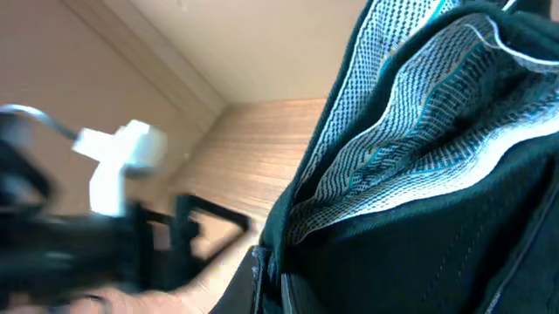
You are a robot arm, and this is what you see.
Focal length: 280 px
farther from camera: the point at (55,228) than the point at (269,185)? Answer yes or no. No.
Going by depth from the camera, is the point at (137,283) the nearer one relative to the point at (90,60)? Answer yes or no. Yes.
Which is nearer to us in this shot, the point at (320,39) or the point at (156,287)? point at (156,287)
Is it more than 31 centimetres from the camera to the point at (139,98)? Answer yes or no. Yes.
